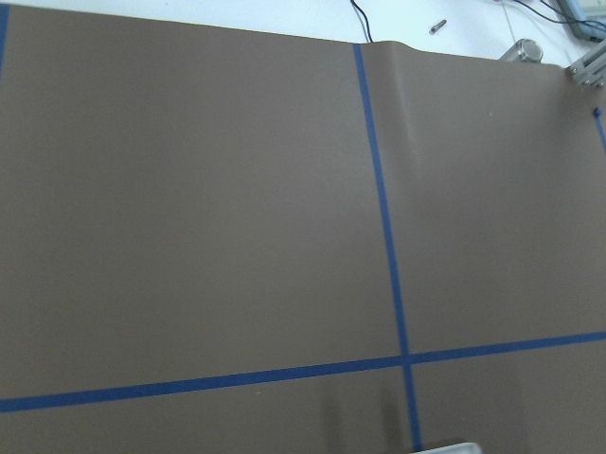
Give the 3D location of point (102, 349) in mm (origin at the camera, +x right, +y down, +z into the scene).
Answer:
(-165, 99, 362)

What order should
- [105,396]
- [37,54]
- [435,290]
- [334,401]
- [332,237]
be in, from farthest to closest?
[435,290]
[332,237]
[334,401]
[37,54]
[105,396]

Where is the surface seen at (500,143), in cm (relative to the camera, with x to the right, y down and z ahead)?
(27.6, -12.1, 61.7)

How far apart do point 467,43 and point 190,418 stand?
0.773 metres

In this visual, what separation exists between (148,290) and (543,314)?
49.5cm

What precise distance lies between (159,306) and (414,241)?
31.4 cm

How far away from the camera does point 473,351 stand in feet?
1.758

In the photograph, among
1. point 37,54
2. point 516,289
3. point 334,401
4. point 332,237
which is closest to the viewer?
point 37,54

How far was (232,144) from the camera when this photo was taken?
455 mm

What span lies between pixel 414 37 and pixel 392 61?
252 mm

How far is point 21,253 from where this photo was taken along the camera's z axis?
34.7 cm

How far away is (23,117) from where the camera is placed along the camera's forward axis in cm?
36.6

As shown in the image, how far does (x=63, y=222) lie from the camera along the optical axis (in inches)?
14.42

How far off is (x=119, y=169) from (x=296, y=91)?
0.220 m

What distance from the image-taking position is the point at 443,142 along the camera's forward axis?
590mm

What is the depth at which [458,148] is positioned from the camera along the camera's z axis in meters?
0.596

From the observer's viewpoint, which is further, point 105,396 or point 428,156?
point 428,156

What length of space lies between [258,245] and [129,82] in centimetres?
19.8

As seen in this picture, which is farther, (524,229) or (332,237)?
(524,229)

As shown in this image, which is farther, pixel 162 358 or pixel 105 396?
pixel 162 358

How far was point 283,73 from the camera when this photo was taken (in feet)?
1.652

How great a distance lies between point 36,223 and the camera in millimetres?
356

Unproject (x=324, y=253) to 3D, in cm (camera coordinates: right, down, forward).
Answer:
(2.3, 2.7, 48.5)
